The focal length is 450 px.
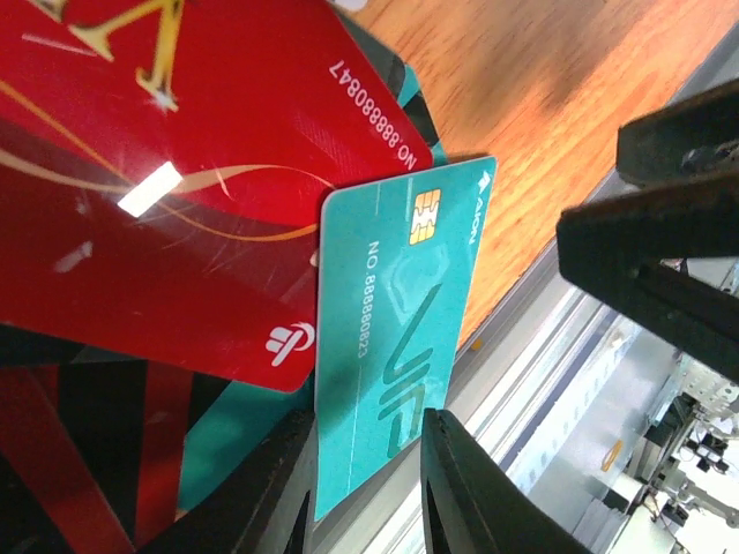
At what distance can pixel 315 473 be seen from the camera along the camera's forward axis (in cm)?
10.0

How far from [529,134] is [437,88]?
0.134 feet

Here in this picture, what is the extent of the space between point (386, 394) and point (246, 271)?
0.058m

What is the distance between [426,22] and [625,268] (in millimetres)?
54

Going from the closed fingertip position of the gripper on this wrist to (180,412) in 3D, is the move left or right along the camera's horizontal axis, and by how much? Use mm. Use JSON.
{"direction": "left", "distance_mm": 30}

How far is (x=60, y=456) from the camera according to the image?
2.40 inches

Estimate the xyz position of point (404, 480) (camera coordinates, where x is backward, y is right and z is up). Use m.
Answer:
(-0.148, 0.013, -0.068)

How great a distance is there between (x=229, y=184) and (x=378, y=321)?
0.047m

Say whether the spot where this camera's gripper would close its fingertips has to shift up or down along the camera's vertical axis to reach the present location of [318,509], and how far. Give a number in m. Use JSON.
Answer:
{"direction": "down", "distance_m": 0.025}

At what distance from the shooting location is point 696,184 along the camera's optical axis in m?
0.067

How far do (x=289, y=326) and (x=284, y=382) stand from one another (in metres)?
0.012

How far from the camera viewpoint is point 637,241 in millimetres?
73

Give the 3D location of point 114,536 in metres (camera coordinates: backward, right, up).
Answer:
(-0.073, -0.041, -0.043)

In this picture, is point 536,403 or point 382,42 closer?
point 382,42

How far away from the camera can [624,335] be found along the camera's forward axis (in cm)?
25.8

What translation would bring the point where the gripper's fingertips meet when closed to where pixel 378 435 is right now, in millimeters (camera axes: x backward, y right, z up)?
(-23, 3, -9)

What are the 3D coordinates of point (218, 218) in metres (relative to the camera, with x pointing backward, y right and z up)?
(-0.061, -0.020, 0.007)

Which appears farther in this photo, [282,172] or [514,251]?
[514,251]

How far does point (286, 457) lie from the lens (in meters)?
0.073

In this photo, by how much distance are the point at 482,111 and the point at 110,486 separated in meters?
0.097

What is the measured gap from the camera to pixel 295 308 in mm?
78

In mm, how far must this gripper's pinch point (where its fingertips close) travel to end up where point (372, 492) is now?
56

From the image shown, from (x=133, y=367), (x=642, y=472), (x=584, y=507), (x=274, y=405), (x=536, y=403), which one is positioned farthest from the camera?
(x=642, y=472)

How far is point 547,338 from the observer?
0.606ft

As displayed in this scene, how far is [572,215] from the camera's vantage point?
8.2 cm

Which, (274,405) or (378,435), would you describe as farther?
(378,435)

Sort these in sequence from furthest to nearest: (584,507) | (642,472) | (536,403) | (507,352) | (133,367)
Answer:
(642,472) > (584,507) > (536,403) > (507,352) > (133,367)
